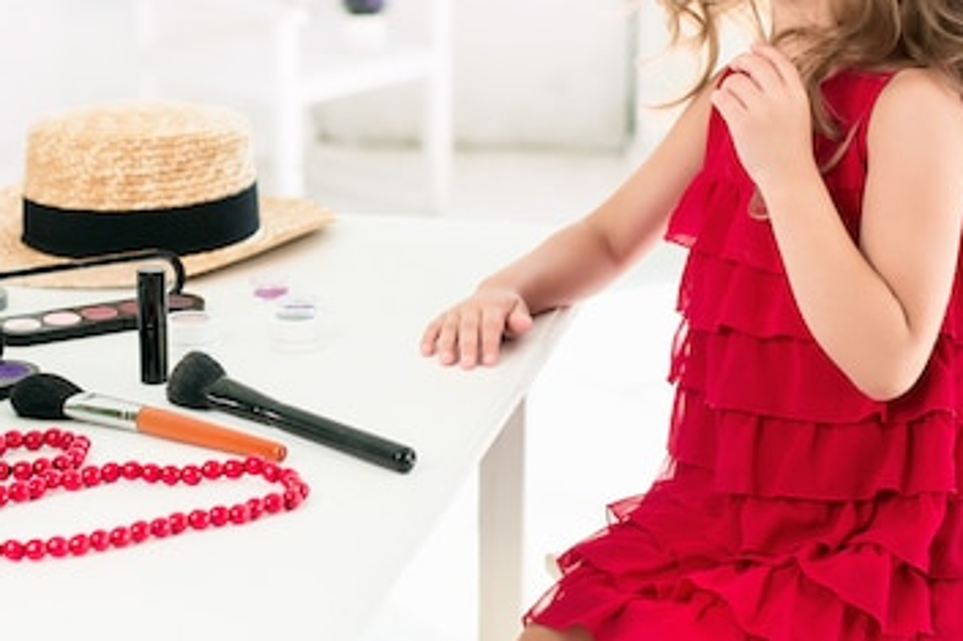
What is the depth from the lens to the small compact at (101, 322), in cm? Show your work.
Opposite edges: (1, 332), (204, 304)
Physical span across the line of sight ≈ 17.1 cm
Span in the image = √((204 − 1)² + (332 − 304)²) = 205 px
Focal length ≈ 2110 px
Depth = focal length × physical span / span in the image = 2110 × 17.1 / 205 = 176.0 cm
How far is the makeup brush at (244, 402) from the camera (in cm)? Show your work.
Opposite edges: (169, 375), (414, 450)
Physical span across the line of sight ≈ 18.7 cm
Span in the image = √((414 − 169)² + (450 − 375)²) = 256 px
Depth = focal length × physical span / span in the image = 2110 × 18.7 / 256 = 154.1 cm
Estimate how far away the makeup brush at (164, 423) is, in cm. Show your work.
Opposite edges: (9, 397), (285, 445)
Physical span across the line of sight ≈ 20.4 cm
Span in the image = √((285 − 9)² + (445 − 397)²) = 280 px
Depth = focal length × physical span / span in the image = 2110 × 20.4 / 280 = 153.7 cm
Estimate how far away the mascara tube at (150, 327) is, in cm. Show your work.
Opposite edges: (150, 269), (156, 385)
Physical span across the line of sight ≈ 8.9 cm
Span in the image = √((156 − 150)² + (385 − 269)²) = 116 px
Depth = focal length × physical span / span in the image = 2110 × 8.9 / 116 = 161.9 cm
